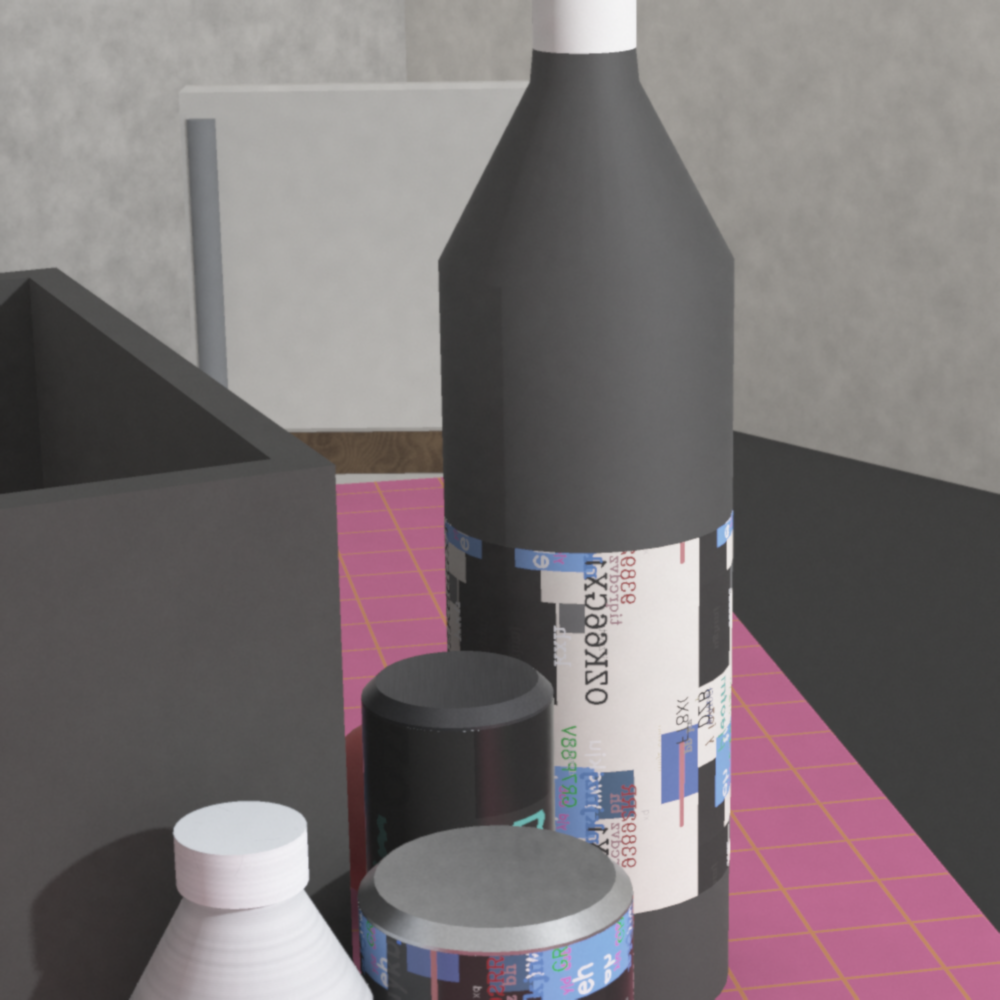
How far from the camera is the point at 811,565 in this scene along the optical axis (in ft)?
12.452

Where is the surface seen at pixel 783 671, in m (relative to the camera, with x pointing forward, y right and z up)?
(3.380, 0.365, -0.221)

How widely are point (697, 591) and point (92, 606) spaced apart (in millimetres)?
232

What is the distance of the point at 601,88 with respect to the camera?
0.750m

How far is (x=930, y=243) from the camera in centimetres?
412.0

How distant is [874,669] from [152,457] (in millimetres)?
2731

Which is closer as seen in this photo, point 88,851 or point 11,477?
point 88,851

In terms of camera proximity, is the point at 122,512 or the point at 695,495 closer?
the point at 122,512

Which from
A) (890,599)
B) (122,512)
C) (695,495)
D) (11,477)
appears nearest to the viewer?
(122,512)

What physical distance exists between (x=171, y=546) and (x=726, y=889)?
0.287 meters

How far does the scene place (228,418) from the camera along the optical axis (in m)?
0.659

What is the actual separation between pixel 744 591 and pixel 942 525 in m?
0.439

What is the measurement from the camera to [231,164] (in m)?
2.528

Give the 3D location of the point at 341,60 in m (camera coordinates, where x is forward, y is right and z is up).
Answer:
(4.824, -0.291, 0.807)

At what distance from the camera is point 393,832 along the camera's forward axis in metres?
0.714

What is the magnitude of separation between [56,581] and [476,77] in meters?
4.278

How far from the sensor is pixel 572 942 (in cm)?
60.3

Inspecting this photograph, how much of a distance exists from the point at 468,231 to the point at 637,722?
0.153 meters

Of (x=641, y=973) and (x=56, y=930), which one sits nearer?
(x=56, y=930)

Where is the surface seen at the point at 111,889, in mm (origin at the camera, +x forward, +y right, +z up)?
(621, -92, -92)

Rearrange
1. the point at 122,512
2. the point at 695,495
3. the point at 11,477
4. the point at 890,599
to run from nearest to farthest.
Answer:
the point at 122,512 → the point at 695,495 → the point at 11,477 → the point at 890,599

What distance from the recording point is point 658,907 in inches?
31.36

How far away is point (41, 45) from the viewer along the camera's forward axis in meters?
4.374
